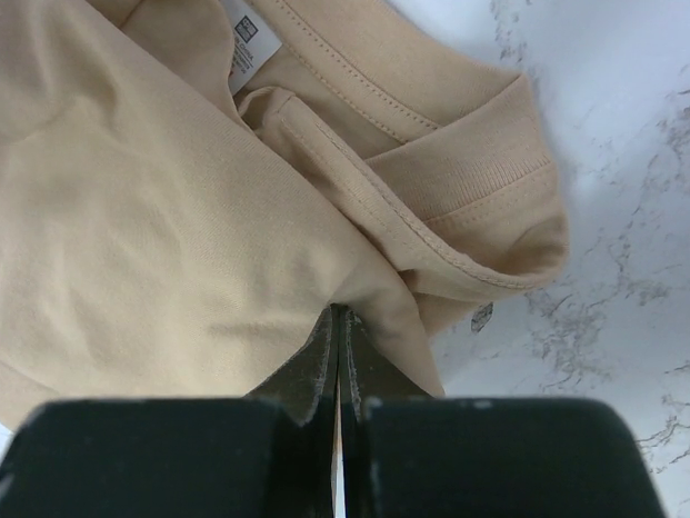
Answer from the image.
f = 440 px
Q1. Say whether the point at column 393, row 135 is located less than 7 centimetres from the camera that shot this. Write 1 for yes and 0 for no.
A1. 0

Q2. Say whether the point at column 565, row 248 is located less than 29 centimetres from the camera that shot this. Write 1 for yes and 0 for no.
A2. 1

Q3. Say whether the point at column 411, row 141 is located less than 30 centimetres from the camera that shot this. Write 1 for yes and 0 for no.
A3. 1

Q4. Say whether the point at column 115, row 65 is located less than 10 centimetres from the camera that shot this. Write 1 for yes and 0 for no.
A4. 0

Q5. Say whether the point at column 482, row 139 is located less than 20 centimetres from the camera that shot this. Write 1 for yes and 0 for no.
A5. 1

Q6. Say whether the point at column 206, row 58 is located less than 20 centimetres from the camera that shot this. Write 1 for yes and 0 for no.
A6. 1

